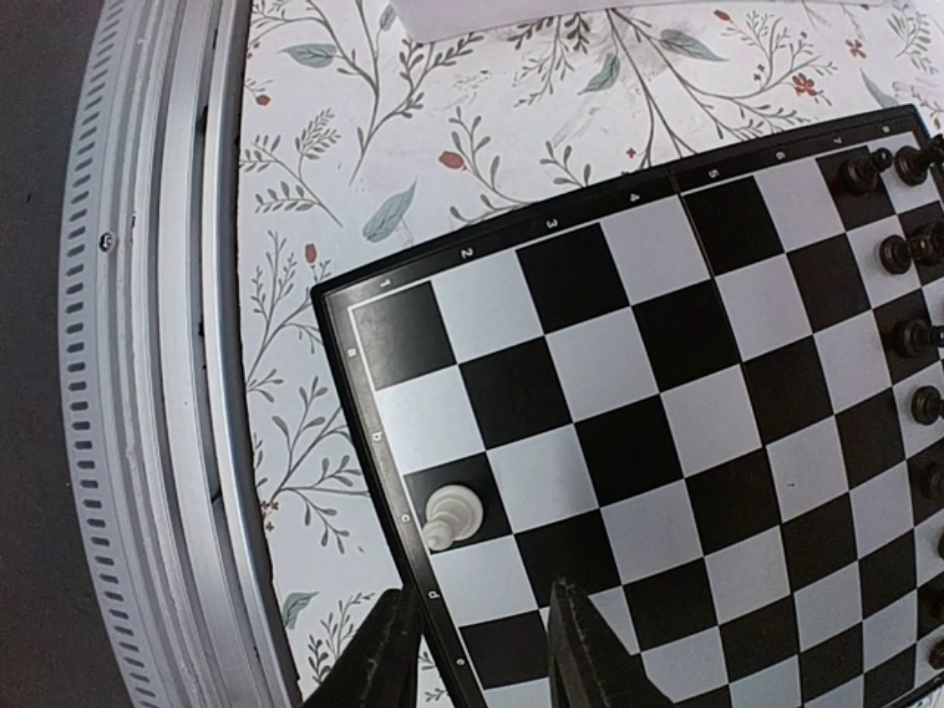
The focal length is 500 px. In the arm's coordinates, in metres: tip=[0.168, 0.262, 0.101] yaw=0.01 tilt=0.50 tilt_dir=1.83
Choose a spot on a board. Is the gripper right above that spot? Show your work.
Board: pixel (646, 360)
Spot straight below the gripper: (509, 510)
Error right in the picture ≈ 0.049 m
Error up in the picture ≈ 0.051 m
Picture right, in the arm's axes = (cos(yaw), sin(yaw)) = (cos(0.01), sin(0.01)) = (1.000, 0.010)
Picture up, in the arm's axes = (-sin(yaw), cos(yaw)) = (-0.010, 1.000)
Move = error right × picture right + error up × picture up = 0.049 × (1.000, 0.010) + 0.051 × (-0.010, 1.000) = (0.048, 0.051) m
Target = tip + move = (0.168, 0.262) + (0.048, 0.051) = (0.216, 0.313) m
Length of the move = √(0.048² + 0.051²) = 0.070 m
Lined up (within 0.02 m)? 0.070 ≥ 0.02, so no
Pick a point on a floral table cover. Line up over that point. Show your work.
Floral table cover: pixel (385, 140)
Spot straight below the gripper: (509, 510)
Error right in the picture ≈ -0.049 m
Error up in the picture ≈ 0.146 m
Picture right, in the arm's axes = (cos(yaw), sin(yaw)) = (cos(0.01), sin(0.01)) = (1.000, 0.010)
Picture up, in the arm's axes = (-sin(yaw), cos(yaw)) = (-0.010, 1.000)
Move = error right × picture right + error up × picture up = -0.049 × (1.000, 0.010) + 0.146 × (-0.010, 1.000) = (-0.050, 0.146) m
Target = tip + move = (0.168, 0.262) + (-0.050, 0.146) = (0.118, 0.408) m
Length of the move = √((-0.050)² + 0.146²) = 0.154 m
Lined up already (within 0.02 m)? 0.154 ≥ 0.02, so no
